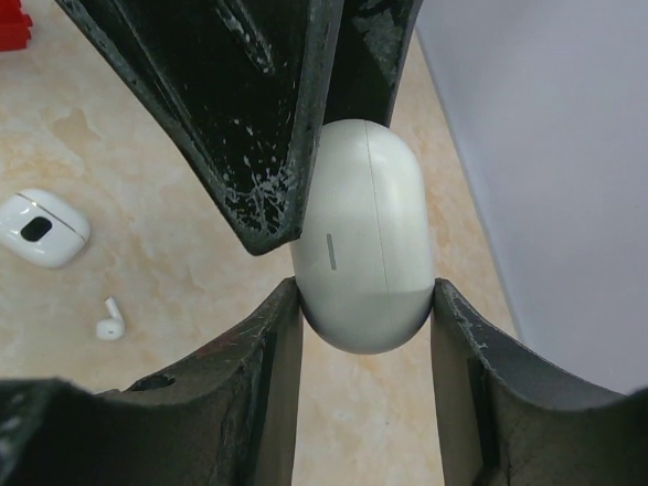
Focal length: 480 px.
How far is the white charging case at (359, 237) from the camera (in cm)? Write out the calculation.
Actual span ≈ 6.4 cm
Edge pixels: (346, 120), (373, 353)
Span in the image = √((373 − 346)² + (353 − 120)²) = 235 px
Depth = focal length × actual span / span in the image = 480 × 6.4 / 235 = 13.1 cm
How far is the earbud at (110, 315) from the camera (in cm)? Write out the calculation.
Actual span ≈ 3.0 cm
Edge pixels: (110, 297), (110, 339)
Span in the image = 339 − 297 = 42 px
Depth = focal length × actual span / span in the image = 480 × 3.0 / 42 = 34.3 cm
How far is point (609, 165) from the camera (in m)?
0.55
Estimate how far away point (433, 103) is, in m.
0.68
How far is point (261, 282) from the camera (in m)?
0.43
